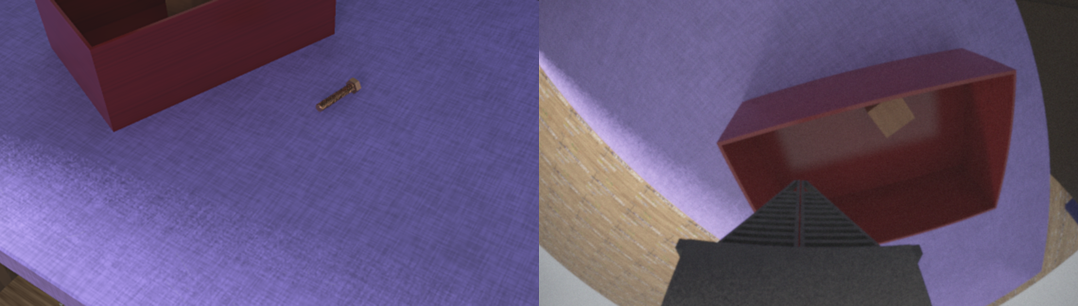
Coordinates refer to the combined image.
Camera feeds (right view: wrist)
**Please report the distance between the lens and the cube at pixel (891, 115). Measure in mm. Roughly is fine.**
227

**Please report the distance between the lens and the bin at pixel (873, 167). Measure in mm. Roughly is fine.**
298

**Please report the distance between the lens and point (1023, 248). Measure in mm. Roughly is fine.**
428

